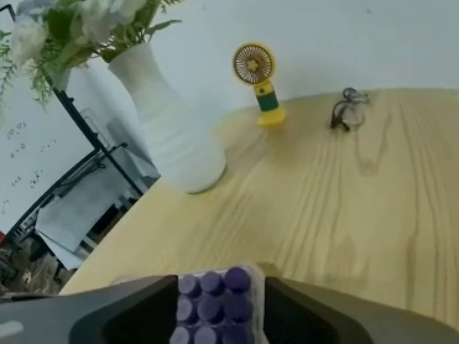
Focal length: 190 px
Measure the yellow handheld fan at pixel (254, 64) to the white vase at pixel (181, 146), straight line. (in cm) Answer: 20.3
